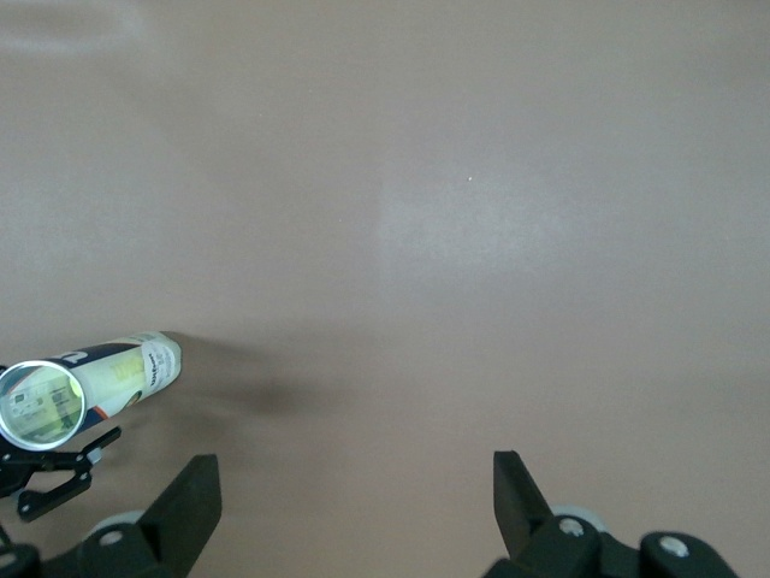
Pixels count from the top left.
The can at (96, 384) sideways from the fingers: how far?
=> 238 mm to the left.
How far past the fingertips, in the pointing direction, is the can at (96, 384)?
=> The can at (96, 384) is 233 mm ahead.
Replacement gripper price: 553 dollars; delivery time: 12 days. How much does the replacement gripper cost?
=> The replacement gripper costs 553 dollars.
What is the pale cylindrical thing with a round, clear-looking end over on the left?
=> It looks like a printed tube-shaped container, such as a snack can, lying on its side.
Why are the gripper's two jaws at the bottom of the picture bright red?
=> They aren't red; the jaws at the bottom are black.
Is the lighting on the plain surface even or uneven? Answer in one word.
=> Uneven
